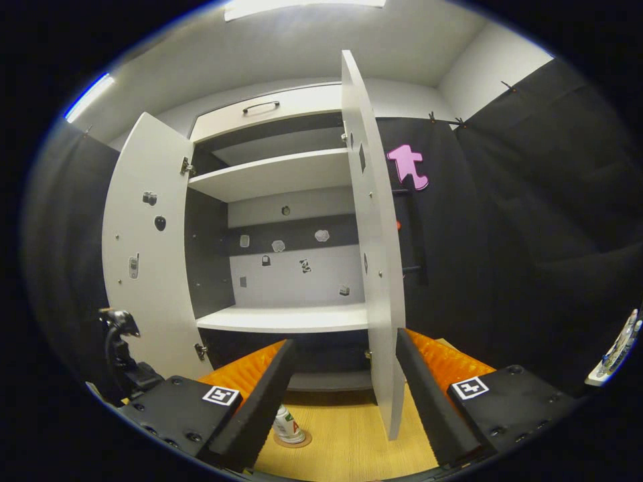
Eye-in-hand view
Relative to the camera, pixel (431, 153) sits at a depth of 94.7 centimetres.
Comparing pixel (349, 320) and pixel (354, 289), the smaller distance from the camera belongs to pixel (349, 320).
Pixel (185, 192) lies at roughly 52.0 centimetres from the camera.
The depth of pixel (474, 308) is 81.4 centimetres.
distance from pixel (349, 320) to pixel (474, 308) is roughly 77.8 centimetres
